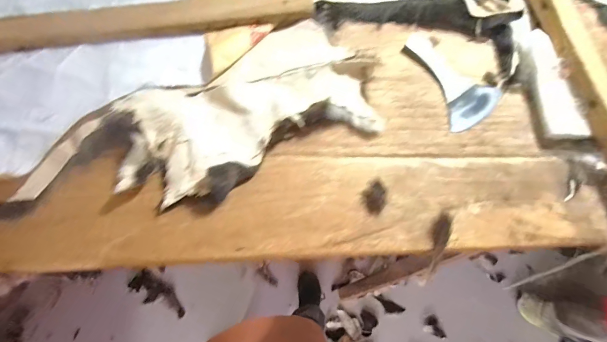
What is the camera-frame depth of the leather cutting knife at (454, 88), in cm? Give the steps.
Edge pixels: (417, 32), (470, 128)
Physical size across the view ~ 14.7 cm
Size in pixels = sqrt((470 - 417)**2 + (128 - 32)**2) = 110 px
Focal length ~ 310 px
Distance from the camera = focal length * physical size / size in pixels = 310 * 14.7 / 110 = 41.4 cm
